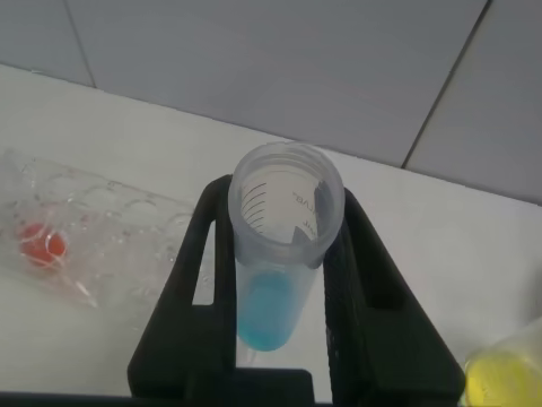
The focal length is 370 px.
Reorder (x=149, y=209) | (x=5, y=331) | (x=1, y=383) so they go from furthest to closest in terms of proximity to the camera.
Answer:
(x=149, y=209) > (x=5, y=331) > (x=1, y=383)

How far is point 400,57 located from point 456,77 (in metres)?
0.05

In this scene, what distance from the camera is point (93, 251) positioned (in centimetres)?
29.3

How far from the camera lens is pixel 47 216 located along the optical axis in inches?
10.38

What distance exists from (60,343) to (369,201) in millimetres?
309

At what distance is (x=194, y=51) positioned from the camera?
386 millimetres

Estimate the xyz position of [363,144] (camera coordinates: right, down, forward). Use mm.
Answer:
(100, -65, 410)

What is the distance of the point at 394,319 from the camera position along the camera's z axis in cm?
7.8

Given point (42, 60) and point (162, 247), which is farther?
point (42, 60)

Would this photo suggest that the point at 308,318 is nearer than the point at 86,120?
Yes

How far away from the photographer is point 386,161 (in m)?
0.42

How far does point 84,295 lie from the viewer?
0.30 m

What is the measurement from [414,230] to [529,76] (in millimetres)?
156

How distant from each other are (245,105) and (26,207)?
250mm

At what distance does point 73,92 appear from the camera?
1.521ft

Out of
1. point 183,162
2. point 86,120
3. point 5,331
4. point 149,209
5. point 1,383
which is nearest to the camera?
point 1,383

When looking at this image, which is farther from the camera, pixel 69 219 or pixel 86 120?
pixel 86 120

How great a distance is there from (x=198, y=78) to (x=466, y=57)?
26.3 centimetres

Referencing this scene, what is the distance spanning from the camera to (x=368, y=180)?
1.318 feet

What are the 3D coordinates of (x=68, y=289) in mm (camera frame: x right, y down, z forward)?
(-174, 74, 302)

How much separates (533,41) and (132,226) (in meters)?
0.35

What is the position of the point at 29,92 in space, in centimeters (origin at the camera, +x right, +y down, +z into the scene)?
(-32.2, -14.9, 46.7)

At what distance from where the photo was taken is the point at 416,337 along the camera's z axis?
0.243 ft
